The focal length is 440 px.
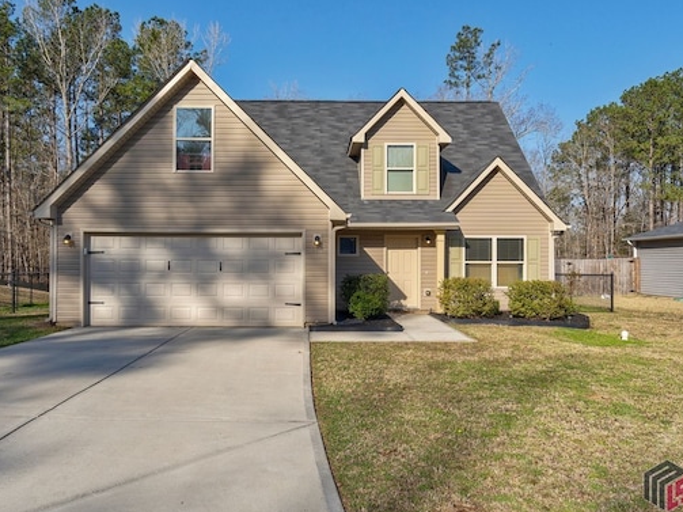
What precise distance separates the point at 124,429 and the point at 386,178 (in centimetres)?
1016

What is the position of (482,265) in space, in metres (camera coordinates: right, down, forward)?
(4.07, 0.27, 12.88)

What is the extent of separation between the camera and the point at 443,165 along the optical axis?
550 inches

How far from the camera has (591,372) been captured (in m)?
6.53

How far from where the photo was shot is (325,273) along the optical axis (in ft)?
33.2

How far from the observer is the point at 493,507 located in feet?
9.62

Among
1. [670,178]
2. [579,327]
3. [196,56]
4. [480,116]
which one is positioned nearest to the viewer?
[579,327]

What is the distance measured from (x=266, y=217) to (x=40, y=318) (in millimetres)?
6741

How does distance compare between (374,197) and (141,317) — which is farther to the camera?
(374,197)

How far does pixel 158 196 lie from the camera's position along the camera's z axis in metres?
9.74

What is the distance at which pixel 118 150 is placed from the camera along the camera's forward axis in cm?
963

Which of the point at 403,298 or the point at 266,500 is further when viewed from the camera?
the point at 403,298

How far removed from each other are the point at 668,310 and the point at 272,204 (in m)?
14.0

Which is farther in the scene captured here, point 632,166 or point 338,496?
point 632,166

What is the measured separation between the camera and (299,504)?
293 centimetres

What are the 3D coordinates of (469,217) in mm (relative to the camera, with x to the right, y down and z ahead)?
(3650, -1097, 12772)

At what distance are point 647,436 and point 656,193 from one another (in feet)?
113

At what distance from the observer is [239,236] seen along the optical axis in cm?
1001

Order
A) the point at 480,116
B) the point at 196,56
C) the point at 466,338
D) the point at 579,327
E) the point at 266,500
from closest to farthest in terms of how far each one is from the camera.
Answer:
the point at 266,500 → the point at 466,338 → the point at 579,327 → the point at 480,116 → the point at 196,56

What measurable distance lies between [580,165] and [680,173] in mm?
6174

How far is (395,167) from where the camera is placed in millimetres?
12823

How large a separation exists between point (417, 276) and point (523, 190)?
3.85 metres

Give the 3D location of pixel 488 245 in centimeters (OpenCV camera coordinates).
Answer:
(423, -32, 1289)
